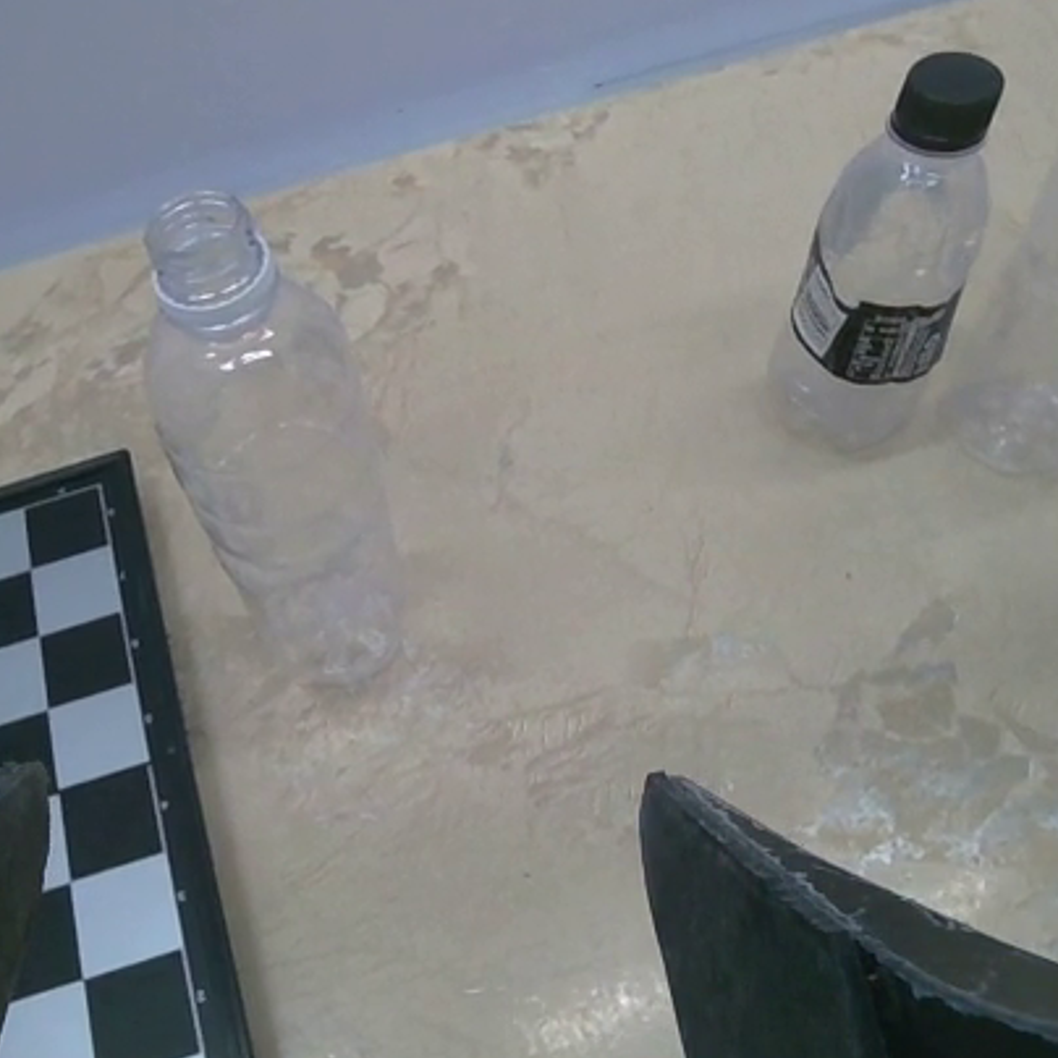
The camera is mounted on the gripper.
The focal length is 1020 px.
Should a centred tool travel away from or towards the right side of the frame to grab the bottle at (257, 399)?
Away from
If the image were mistakenly rotated 180 degrees, which side of centre would the bottle at (257, 399) land on, left or right?
Right
